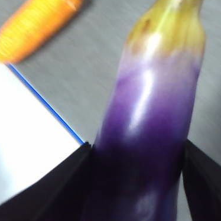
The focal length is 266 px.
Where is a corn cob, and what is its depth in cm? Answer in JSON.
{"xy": [38, 18], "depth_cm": 32.4}
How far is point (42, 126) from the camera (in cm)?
34.3
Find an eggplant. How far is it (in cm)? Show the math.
Pixel: (147, 122)
Edge pixels: (113, 91), (193, 104)
Span in the image = √((193 - 113)² + (104 - 91)²) = 81 px
Actual span ≈ 3.2 cm
Distance from the camera = focal length × actual span / span in the image = 266 × 3.2 / 81 = 10.5 cm
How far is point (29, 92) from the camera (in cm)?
34.9
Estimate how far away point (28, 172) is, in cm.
33.6
